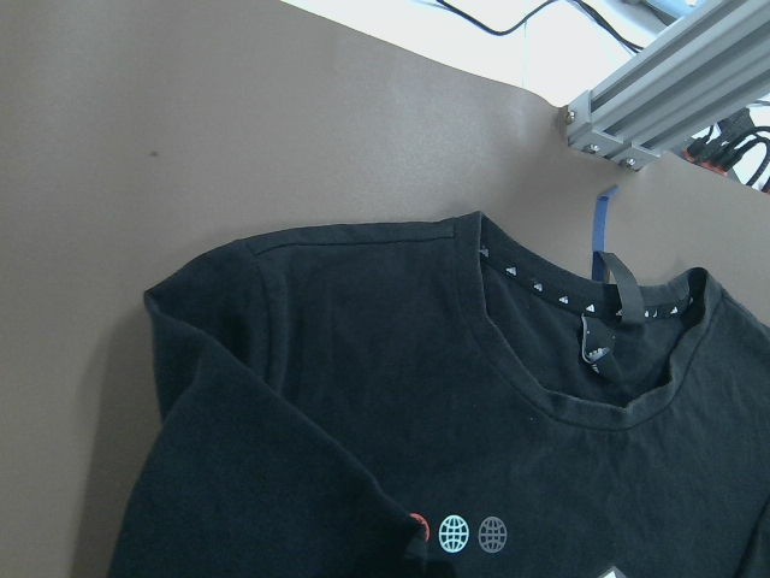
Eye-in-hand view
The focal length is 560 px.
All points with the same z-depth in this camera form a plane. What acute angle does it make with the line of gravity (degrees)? 63
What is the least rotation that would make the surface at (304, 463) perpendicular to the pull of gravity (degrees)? 24
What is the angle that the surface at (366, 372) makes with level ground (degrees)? 1
